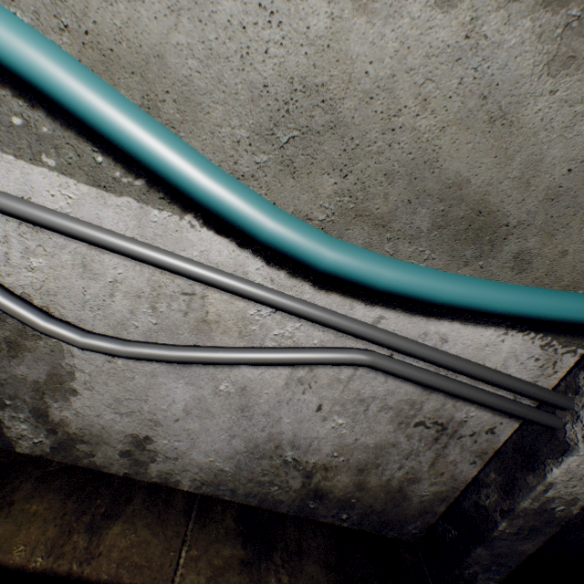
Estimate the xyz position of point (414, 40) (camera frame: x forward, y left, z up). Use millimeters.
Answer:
(773, -325, 666)

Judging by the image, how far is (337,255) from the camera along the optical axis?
860 mm

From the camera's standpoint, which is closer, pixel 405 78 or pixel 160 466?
pixel 405 78

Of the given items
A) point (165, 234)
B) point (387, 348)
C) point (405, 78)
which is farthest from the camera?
point (387, 348)

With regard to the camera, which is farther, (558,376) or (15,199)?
(558,376)

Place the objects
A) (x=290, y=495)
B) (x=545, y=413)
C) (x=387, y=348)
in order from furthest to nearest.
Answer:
(x=290, y=495), (x=545, y=413), (x=387, y=348)

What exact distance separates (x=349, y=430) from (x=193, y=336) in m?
0.82

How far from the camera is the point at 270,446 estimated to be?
1.36 m

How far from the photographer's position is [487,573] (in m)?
1.41

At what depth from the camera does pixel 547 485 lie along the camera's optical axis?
1188mm

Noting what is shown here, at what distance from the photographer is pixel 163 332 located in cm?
112

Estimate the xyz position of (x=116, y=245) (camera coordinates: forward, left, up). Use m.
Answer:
(0.90, 0.54, 0.14)

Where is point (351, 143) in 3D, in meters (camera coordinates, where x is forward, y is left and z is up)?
(0.88, -0.18, 0.45)

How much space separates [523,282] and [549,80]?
63 centimetres

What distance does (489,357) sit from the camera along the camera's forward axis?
1206 mm

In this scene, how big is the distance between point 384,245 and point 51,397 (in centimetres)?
147

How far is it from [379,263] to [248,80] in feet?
2.09

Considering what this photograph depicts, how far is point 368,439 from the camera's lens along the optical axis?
1.36 metres

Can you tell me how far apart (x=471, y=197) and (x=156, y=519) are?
5.89ft

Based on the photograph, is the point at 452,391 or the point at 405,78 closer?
the point at 405,78

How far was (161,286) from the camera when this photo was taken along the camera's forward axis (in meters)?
1.05

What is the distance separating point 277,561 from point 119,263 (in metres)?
1.45

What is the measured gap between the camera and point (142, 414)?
49.8 inches
